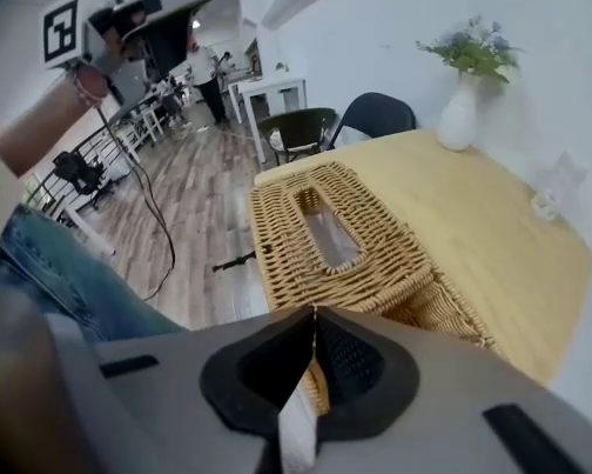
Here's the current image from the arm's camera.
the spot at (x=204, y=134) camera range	2.68 metres
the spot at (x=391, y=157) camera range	0.35 metres
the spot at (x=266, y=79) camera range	1.37 metres
